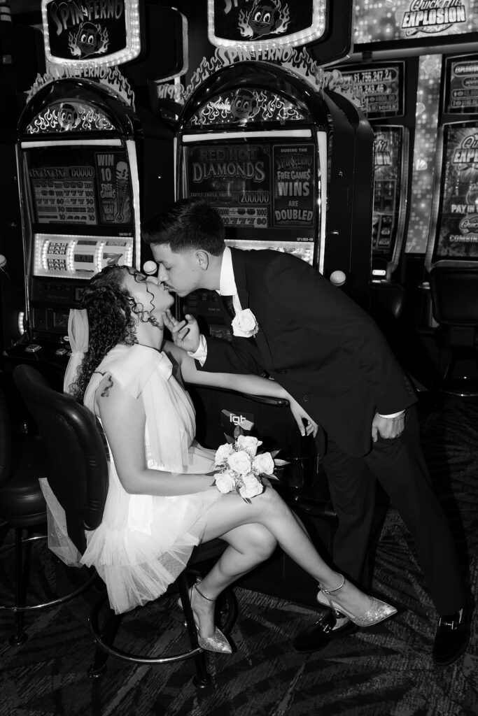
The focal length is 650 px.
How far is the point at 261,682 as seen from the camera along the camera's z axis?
232 centimetres

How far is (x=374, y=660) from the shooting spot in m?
2.41

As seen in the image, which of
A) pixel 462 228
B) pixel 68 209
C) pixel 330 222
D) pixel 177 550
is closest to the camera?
pixel 177 550

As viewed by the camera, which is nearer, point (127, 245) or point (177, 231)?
point (177, 231)

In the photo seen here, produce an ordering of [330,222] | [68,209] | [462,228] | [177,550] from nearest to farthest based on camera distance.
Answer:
1. [177,550]
2. [330,222]
3. [68,209]
4. [462,228]

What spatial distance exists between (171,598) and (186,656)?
54 centimetres

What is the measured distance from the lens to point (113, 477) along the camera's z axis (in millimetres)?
2201

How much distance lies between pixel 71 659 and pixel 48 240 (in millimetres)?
2458

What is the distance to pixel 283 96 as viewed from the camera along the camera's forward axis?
318 cm

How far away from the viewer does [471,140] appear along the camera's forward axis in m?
5.82

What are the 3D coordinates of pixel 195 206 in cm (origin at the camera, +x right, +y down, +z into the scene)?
(-15, -53, 225)

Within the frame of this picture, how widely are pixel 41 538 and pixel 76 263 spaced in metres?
1.64

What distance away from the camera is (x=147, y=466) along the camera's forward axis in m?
2.18

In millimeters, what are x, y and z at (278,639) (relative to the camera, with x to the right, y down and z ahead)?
(157, 1109, 2543)

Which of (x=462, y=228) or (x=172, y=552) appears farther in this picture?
(x=462, y=228)

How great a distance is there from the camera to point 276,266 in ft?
7.06

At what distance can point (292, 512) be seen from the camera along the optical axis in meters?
2.25

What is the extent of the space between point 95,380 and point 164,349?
0.46 metres

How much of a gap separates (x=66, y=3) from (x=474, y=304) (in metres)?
3.39

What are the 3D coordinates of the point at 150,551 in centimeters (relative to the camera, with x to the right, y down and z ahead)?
(-29, 63, 211)

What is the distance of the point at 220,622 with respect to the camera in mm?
2604

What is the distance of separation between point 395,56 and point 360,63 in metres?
0.35

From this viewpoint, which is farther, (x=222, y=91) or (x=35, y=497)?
(x=222, y=91)
